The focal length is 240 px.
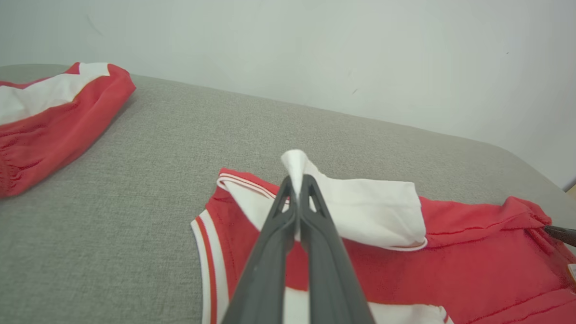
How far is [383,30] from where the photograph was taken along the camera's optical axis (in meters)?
0.518

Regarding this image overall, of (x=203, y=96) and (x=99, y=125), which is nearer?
(x=99, y=125)

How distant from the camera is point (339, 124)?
0.377 meters

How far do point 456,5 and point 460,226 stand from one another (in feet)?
1.768

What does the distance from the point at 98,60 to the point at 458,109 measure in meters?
0.928

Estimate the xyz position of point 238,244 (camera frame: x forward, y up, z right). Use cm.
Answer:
(16.3, -5.7, -3.4)

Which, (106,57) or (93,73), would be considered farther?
(106,57)

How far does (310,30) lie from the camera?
0.501 meters

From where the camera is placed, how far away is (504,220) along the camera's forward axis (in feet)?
0.811

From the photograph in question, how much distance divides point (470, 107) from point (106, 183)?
86.8cm

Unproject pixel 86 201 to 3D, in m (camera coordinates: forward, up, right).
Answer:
(0.168, -0.029, -0.145)

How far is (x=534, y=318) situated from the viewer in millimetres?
174

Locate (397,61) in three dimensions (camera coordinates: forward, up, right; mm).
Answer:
(568, 248, 269)

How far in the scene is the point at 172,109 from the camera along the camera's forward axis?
28.9cm

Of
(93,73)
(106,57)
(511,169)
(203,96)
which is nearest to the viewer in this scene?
(93,73)

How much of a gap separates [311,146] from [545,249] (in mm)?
284

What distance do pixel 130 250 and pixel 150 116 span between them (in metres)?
0.165

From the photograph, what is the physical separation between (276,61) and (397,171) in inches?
14.86

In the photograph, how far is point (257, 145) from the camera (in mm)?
263

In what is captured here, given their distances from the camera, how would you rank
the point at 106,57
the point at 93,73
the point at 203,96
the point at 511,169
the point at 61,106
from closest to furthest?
the point at 61,106 → the point at 93,73 → the point at 203,96 → the point at 511,169 → the point at 106,57

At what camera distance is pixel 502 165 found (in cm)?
41.1

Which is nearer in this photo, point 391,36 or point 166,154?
point 166,154

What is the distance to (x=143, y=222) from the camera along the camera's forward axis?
0.167 m
